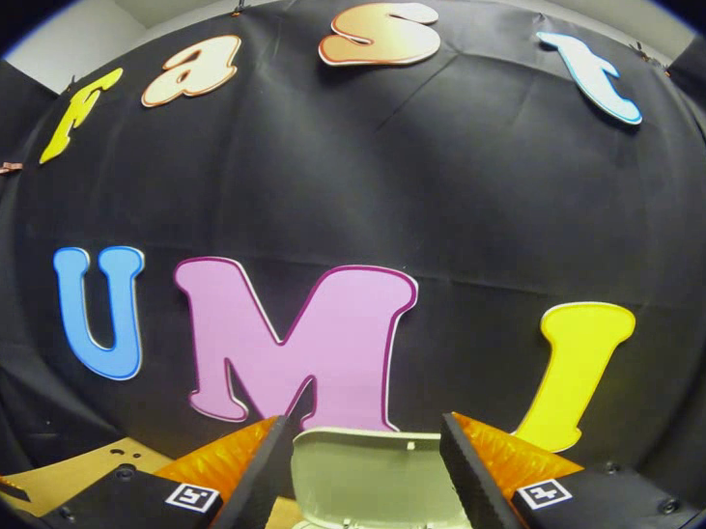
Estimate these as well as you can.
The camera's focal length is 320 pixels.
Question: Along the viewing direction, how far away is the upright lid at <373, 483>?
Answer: About 191 mm

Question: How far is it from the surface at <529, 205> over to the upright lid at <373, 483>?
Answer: About 374 mm

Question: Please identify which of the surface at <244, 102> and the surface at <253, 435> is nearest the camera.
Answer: The surface at <253, 435>

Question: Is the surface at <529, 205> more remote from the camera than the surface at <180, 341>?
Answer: Nope

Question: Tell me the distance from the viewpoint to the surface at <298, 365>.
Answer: About 379 mm

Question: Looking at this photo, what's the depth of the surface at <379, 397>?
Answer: About 364 mm

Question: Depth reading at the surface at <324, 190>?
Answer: About 373 mm

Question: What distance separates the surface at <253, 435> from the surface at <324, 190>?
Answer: About 322 mm

